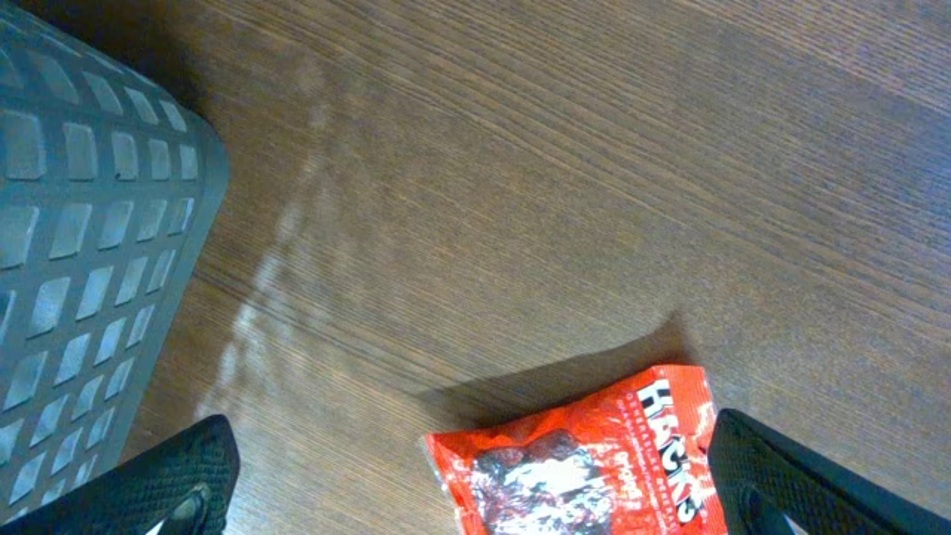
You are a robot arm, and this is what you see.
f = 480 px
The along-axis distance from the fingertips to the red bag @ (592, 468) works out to 5.0 in.
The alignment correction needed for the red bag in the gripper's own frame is 2.6 in right and 6.0 in down.
